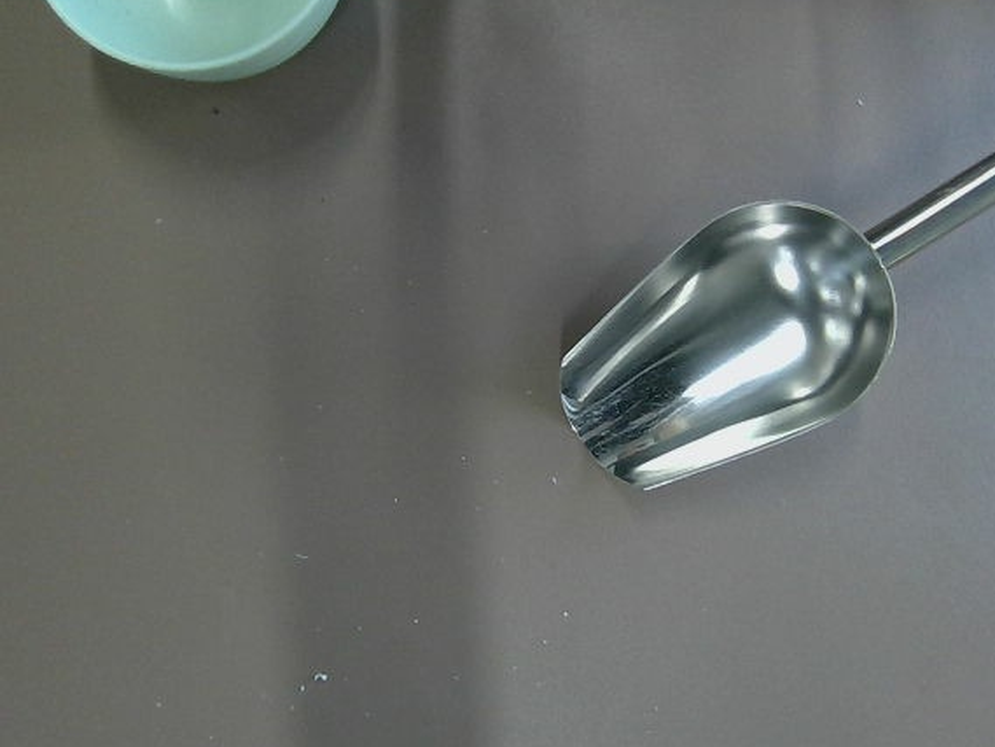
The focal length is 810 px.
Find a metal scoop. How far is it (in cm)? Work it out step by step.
Pixel: (756, 335)
Endpoints: (770, 201), (889, 350)
Size in the image = √((889 - 770)² + (350 - 201)²) = 191 px
Actual size ≈ 7.9 cm
Distance from the camera = focal length · actual size / size in the image = 810 · 7.9 / 191 = 33.5 cm
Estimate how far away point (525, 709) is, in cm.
37.8
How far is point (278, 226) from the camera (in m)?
0.378
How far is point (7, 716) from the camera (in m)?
0.383
